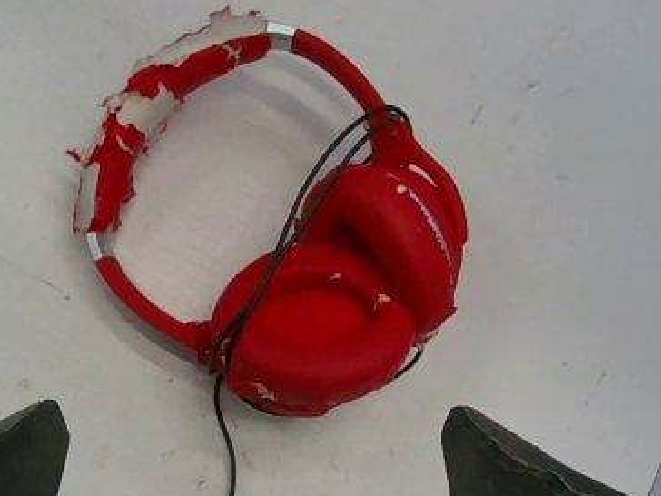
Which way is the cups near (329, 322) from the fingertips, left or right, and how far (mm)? 26 millimetres to the right
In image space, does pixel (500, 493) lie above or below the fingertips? below
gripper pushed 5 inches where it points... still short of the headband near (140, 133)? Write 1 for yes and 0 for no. 1
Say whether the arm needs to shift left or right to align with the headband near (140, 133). left
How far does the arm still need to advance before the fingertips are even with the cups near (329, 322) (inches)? 5.0 inches
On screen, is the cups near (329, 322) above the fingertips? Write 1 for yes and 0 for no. 1
